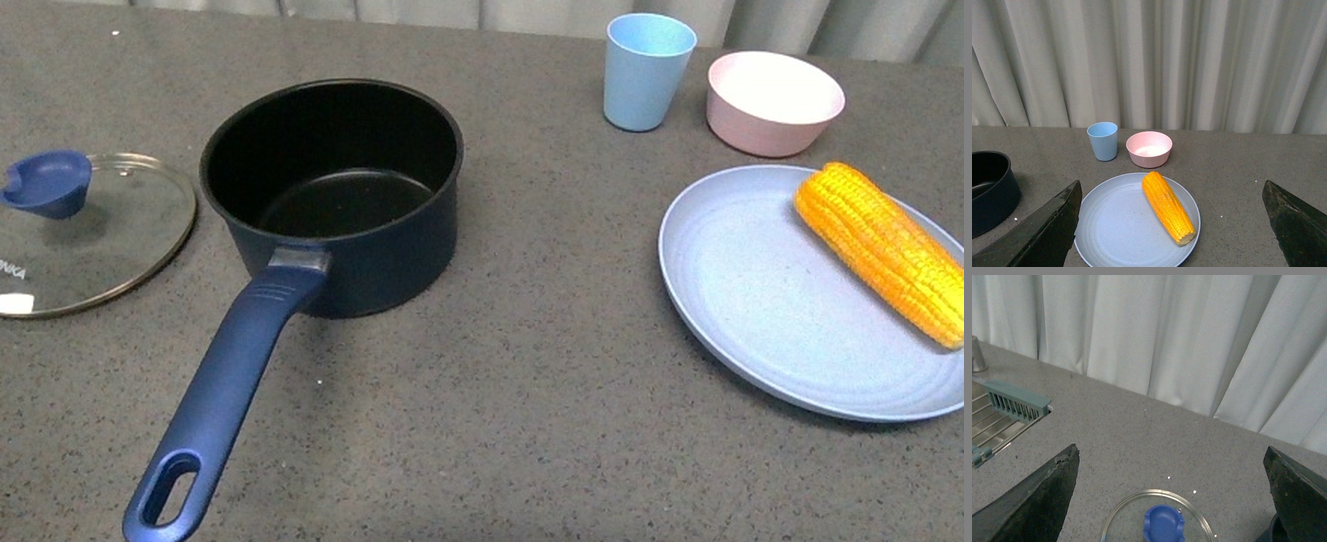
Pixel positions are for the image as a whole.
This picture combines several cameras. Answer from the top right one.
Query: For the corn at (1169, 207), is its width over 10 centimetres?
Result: No
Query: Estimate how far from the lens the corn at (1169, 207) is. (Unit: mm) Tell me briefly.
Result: The corn at (1169, 207) appears at a camera distance of 385 millimetres.
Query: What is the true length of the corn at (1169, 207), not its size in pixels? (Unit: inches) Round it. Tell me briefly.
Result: The physical length of the corn at (1169, 207) comes to roughly 6 inches.
